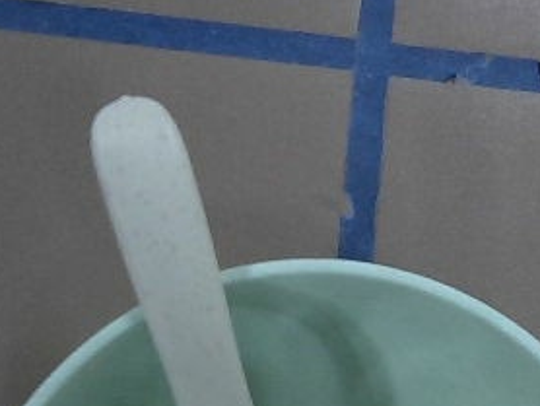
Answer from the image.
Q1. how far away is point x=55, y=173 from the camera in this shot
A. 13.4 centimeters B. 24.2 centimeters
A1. B. 24.2 centimeters

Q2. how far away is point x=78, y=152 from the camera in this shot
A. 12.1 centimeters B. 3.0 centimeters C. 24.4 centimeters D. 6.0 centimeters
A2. C. 24.4 centimeters

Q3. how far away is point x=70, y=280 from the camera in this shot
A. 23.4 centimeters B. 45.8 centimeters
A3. A. 23.4 centimeters

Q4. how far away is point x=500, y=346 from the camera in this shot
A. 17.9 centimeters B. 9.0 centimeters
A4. A. 17.9 centimeters

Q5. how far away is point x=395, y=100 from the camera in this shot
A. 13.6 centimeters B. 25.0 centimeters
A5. B. 25.0 centimeters

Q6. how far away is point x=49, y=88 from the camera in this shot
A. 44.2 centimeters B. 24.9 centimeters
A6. B. 24.9 centimeters

